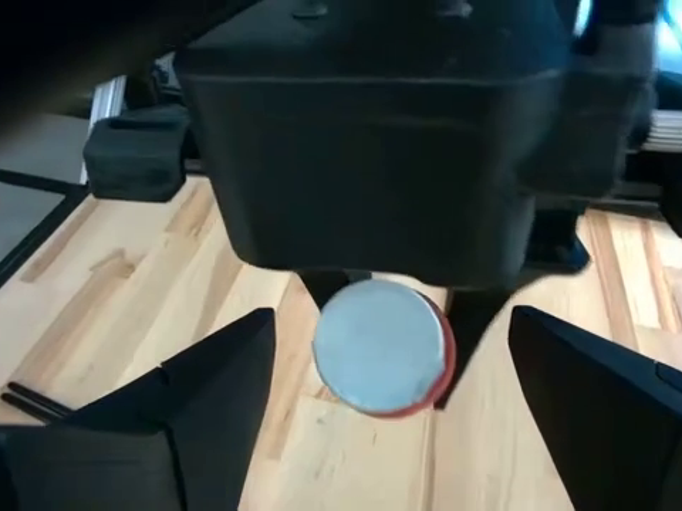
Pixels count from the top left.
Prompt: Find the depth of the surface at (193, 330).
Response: 38 cm from the camera.

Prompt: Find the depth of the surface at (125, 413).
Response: 6 cm from the camera.

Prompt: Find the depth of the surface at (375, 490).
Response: 30 cm from the camera.

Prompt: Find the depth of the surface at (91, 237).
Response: 44 cm from the camera.

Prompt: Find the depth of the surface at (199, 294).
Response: 40 cm from the camera.

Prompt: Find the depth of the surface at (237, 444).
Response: 8 cm from the camera.

